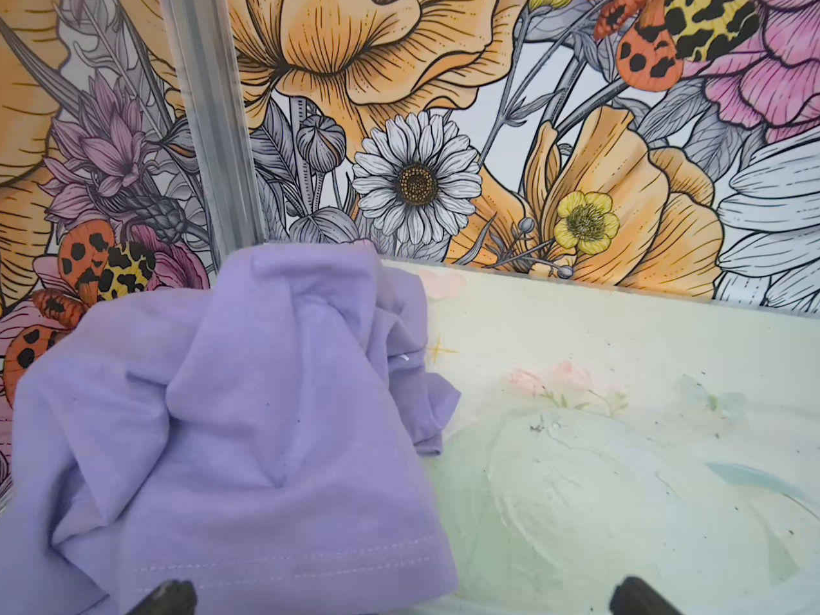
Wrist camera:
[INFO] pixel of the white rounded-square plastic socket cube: No white rounded-square plastic socket cube in this image
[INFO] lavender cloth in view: Yes
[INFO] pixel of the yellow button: Can't see any yellow button
